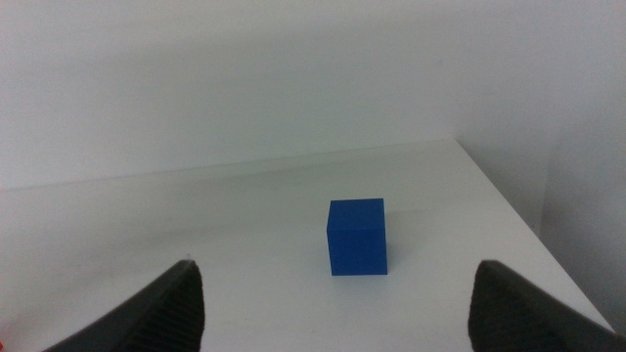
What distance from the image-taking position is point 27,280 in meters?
0.445

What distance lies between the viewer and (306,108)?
610 millimetres

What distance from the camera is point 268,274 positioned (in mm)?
409

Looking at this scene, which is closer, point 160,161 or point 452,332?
point 452,332

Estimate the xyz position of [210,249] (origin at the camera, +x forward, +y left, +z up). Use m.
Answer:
(0.458, 0.099, -0.074)

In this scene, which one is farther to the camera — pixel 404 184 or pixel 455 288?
pixel 404 184

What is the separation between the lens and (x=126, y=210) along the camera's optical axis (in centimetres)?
55.8

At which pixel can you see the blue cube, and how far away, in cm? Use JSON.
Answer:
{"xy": [357, 238], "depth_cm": 37.0}

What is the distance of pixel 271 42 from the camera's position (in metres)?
0.567

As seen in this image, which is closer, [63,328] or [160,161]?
[63,328]

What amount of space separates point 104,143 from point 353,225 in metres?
0.422

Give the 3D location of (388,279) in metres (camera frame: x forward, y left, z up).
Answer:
(0.384, -0.071, -0.088)

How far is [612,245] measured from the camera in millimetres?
531

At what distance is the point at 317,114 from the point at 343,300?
313mm

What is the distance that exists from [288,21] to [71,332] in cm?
41.3

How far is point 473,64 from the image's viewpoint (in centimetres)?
59.0

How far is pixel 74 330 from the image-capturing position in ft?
1.217

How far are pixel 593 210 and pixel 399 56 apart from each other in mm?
315
